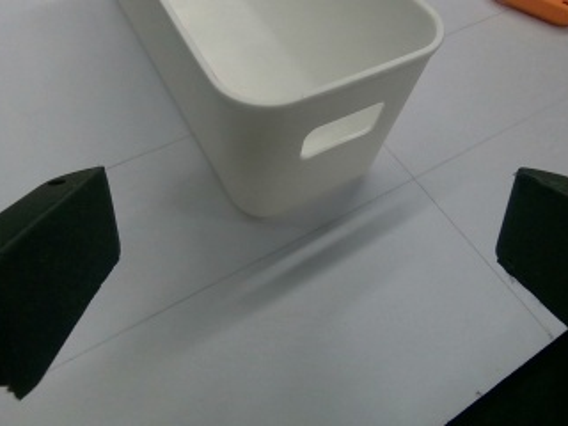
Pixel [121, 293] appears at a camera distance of 188 millimeters.
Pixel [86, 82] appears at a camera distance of 254 millimeters.
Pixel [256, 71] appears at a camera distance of 264 millimeters.
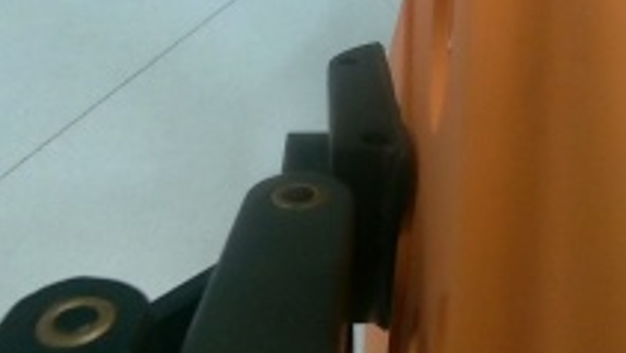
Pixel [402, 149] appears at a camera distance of 89 millimeters.
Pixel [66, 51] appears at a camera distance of 218 millimeters.
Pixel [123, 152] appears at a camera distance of 214 millimeters.
